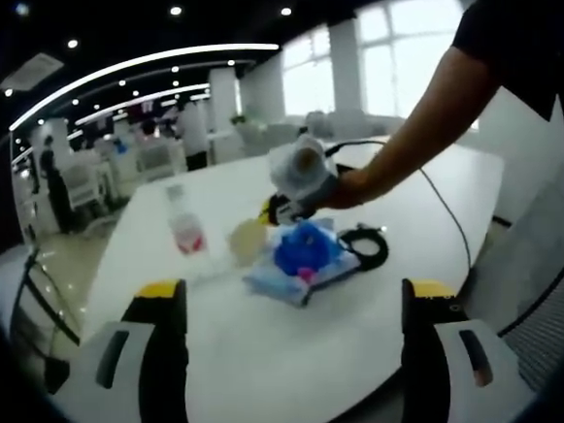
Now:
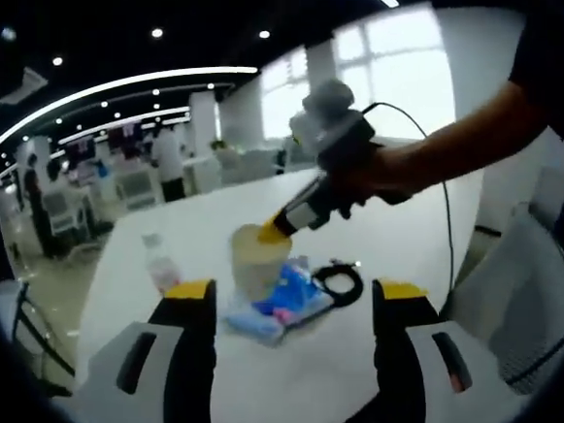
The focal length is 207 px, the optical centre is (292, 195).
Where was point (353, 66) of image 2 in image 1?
[376, 46]
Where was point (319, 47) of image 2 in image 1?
[342, 26]
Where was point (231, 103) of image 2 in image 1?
[252, 79]
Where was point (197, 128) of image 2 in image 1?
[217, 104]
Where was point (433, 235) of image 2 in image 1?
[455, 210]
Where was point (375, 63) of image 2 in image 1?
[398, 44]
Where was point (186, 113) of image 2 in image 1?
[206, 89]
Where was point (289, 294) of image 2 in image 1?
[315, 254]
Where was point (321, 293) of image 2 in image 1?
[348, 254]
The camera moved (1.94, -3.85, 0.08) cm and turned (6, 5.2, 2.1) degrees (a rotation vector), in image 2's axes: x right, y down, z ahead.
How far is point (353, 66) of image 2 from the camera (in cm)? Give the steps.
In image 1: (376, 46)
Lens distortion: too large to triangulate
Estimated depth ~ 252.1 cm
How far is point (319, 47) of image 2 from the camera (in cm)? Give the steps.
In image 1: (342, 26)
Lens distortion: too large to triangulate
Estimated depth ~ 283.8 cm
